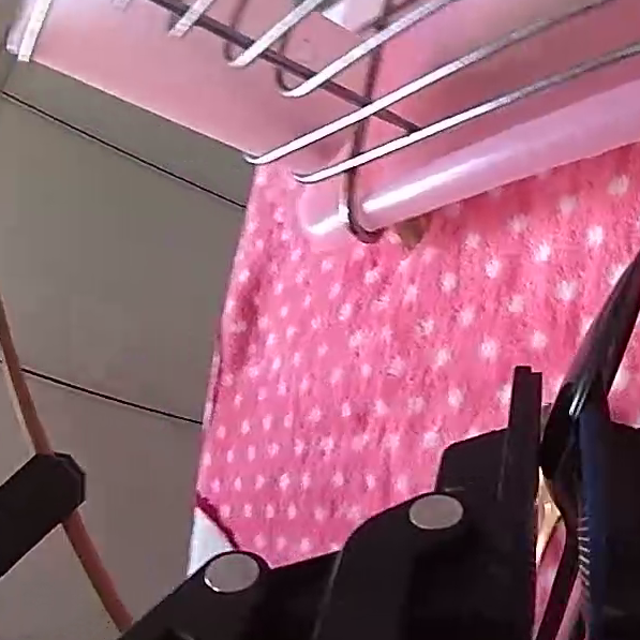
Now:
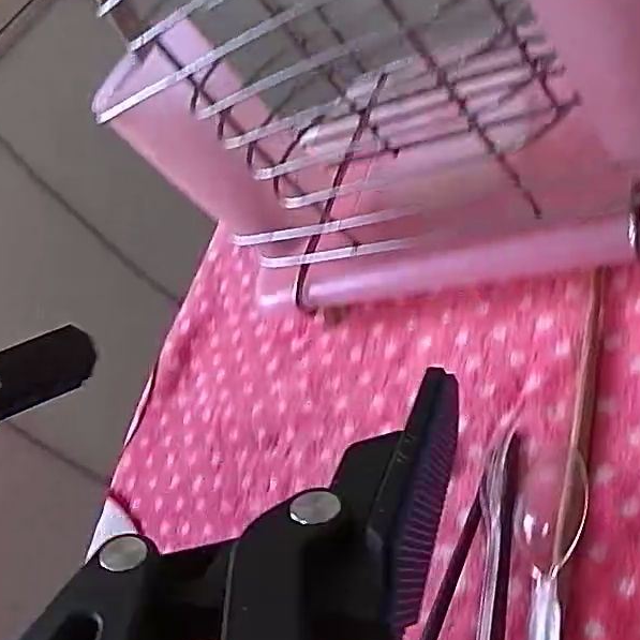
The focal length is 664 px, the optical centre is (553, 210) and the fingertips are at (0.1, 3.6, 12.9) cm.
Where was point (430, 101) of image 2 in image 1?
out of view
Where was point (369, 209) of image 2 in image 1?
[421, 71]
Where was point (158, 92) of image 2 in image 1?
out of view
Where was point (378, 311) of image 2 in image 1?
[469, 214]
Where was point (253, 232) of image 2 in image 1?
[281, 143]
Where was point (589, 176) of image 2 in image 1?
out of view
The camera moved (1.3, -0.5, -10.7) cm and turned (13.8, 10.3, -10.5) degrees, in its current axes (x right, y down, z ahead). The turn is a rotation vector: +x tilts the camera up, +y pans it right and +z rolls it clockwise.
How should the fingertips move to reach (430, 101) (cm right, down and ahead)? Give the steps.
Same point in image 1: out of view, so can't triangulate
Depth by eye ≈ 36.0 cm
Right of the camera ≈ -6.8 cm
Down from the camera ≈ -6.0 cm
From the fingertips = (right, down, depth) − fingertips = (-6.8, -6.0, 36.0) − (0.1, 3.6, 12.9) = (-6.9, -9.6, 23.1) cm
Would closing now pinch that exact spot? no
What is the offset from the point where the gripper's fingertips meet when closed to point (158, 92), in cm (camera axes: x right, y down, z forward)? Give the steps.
Same point in image 1: out of view, so can't triangulate
Depth by eye ≈ 23.7 cm
Right of the camera ≈ -16.4 cm
Down from the camera ≈ -4.9 cm
From the fingertips = (right, down, depth) − fingertips = (-16.4, -4.9, 23.7) − (0.1, 3.6, 12.9) = (-16.5, -8.5, 10.8) cm
Would closing now pinch that exact spot? no
